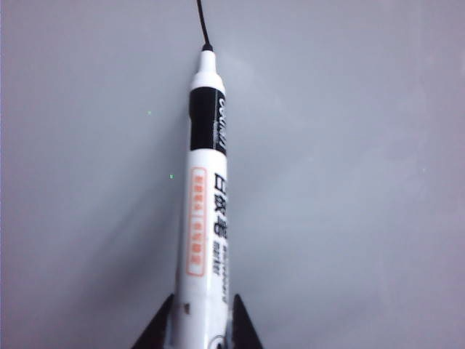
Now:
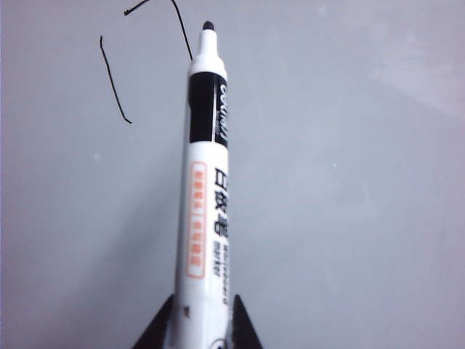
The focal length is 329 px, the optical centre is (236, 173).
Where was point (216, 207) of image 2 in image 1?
moved
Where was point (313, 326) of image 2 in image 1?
out of view
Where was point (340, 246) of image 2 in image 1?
out of view
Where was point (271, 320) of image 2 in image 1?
out of view
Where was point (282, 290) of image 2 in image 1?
out of view
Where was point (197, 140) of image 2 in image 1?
moved
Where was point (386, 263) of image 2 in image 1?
out of view
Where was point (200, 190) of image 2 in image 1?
moved
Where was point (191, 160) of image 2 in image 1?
moved
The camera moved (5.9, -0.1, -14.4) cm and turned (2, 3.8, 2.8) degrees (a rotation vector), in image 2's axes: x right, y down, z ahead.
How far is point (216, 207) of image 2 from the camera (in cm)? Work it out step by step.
Same point in image 1: it moved, so can't triangulate
Estimated depth ≈ 9.3 cm
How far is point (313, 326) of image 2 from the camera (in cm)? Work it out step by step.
Same point in image 1: out of view, so can't triangulate
Estimated depth ≈ 35.1 cm
